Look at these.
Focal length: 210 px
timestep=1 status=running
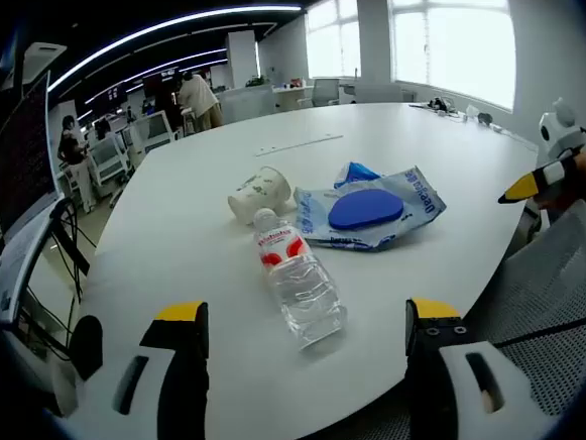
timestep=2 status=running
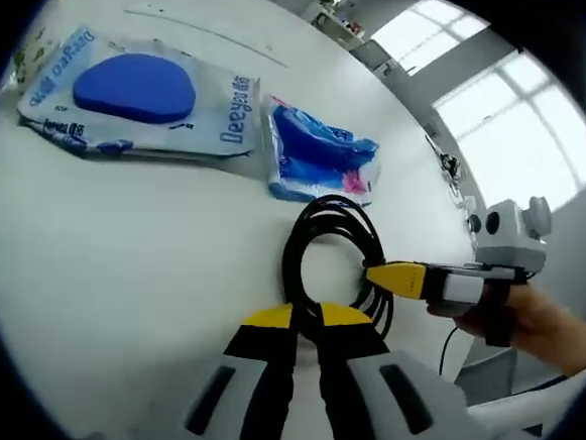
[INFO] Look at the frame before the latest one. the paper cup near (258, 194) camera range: 307 mm
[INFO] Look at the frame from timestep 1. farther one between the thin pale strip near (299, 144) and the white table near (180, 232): the thin pale strip
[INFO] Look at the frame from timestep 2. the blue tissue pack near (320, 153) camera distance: 193 mm
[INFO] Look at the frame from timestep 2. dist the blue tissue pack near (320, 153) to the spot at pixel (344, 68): 477 mm
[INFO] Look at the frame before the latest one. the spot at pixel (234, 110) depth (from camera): 1572 mm
